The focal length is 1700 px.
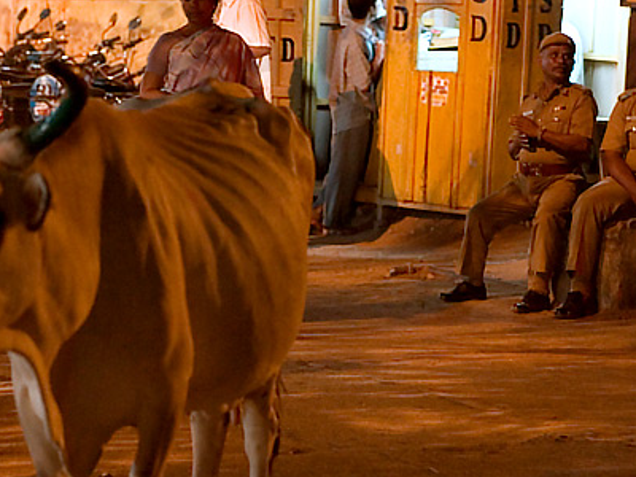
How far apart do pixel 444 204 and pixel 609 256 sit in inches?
151

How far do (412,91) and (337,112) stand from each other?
787 millimetres

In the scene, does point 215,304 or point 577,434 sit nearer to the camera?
point 215,304

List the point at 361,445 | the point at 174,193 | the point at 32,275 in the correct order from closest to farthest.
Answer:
the point at 32,275, the point at 174,193, the point at 361,445

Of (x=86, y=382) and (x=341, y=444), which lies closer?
(x=86, y=382)

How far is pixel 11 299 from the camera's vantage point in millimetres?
3839

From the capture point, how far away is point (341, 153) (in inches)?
572

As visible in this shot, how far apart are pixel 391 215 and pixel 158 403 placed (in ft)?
34.2

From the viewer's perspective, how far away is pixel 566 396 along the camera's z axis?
7781 mm

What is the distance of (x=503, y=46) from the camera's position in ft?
44.0

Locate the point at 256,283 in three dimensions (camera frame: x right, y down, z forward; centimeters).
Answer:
(-17, 13, 483)

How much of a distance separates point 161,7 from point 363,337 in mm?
10865

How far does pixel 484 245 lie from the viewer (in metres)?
10.7

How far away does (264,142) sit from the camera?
17.6ft

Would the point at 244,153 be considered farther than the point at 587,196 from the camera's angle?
No

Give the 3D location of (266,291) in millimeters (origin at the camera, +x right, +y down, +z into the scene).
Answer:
(-148, 153, 4882)

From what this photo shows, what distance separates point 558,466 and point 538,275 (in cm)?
392

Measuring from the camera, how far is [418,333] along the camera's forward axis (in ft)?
31.5

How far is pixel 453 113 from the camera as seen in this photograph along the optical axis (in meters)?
13.7

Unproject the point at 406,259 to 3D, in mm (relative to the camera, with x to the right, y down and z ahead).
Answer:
(676, 164, 12998)

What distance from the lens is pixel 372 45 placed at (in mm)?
14295

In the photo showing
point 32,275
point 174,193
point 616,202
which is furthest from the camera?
point 616,202

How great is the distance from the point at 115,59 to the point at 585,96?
10.1m
